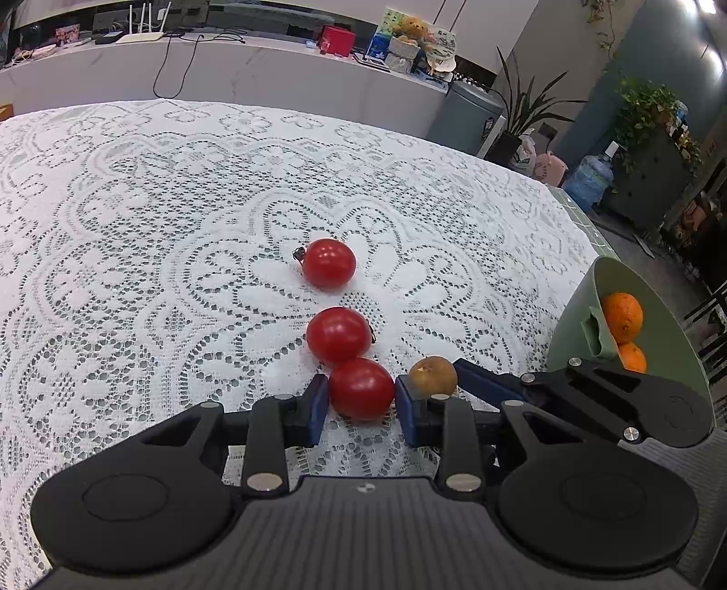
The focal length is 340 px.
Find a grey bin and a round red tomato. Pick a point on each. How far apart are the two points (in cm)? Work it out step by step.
Grey bin: at (468, 107), depth ≈ 120.2 cm
Round red tomato: at (329, 261), depth ≈ 19.8 cm
Gap in the image plane ≈ 91.5 cm
Depth gap = 120.2 − 19.8 = 100.4 cm
Distance = √(gap in the image plane² + depth gap²) = √(91.5² + 100.4²) = 135.8 cm
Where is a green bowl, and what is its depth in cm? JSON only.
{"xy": [581, 335], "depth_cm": 17.3}
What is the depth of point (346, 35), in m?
1.139
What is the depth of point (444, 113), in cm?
131.0
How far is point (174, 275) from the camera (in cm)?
18.0
